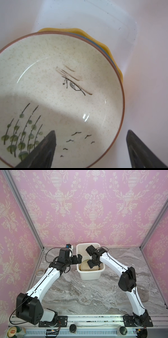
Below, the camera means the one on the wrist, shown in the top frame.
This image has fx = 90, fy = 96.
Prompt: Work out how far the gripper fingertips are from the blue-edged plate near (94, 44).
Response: 97 mm away.

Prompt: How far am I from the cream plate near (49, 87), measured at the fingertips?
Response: Roughly 87 mm.

